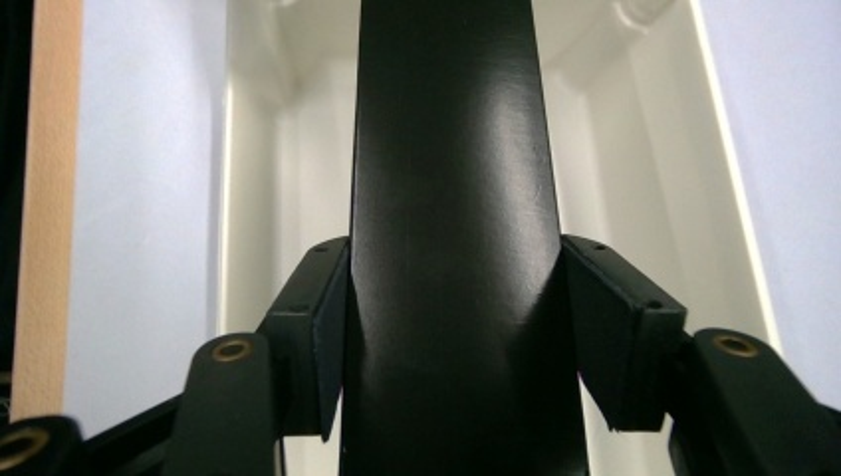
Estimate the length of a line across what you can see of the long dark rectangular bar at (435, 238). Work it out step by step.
Real size ≈ 4.5 cm
Edges: (352, 238), (558, 238)
Apparent size = 558 - 352 = 206 px
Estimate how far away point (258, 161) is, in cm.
21.3
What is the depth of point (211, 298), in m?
0.207
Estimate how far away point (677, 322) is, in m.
0.066
